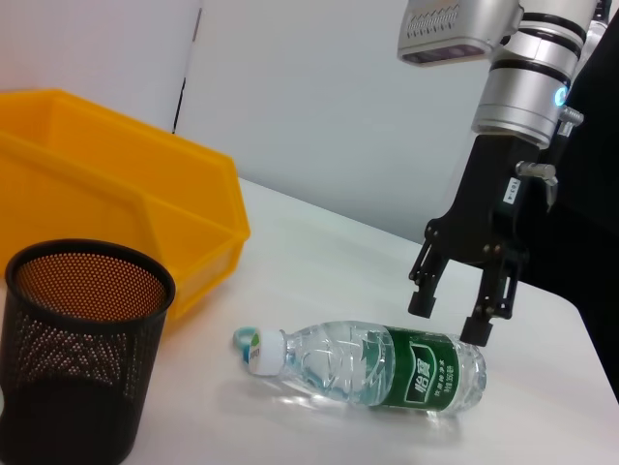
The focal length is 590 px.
Distance, the yellow bin seen at 117,214 to the spot at pixel 76,262? Measure in mm.
Answer:
around 68 mm
Tell me if the spot at pixel 91,322 is nearer to the camera than 480 mm.
Answer:
yep
the depth at the yellow bin seen at 117,214? Measure in mm.
Answer:
around 400 mm
What's the camera depth reading for the spot at pixel 604,279? Measure in mm.
Answer:
around 1056 mm
